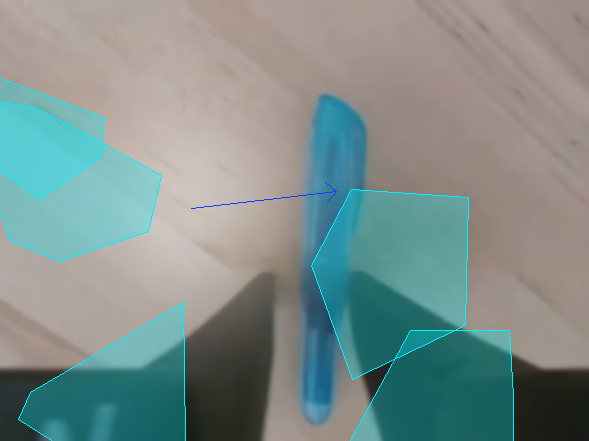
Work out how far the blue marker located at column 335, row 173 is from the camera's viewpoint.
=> 9.5 cm
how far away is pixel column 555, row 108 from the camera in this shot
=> 10.2 cm
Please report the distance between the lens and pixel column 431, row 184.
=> 10.4 cm
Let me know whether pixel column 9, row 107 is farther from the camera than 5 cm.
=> Yes
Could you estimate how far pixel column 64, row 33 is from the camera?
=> 9.0 cm
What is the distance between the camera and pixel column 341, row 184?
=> 9.6 cm
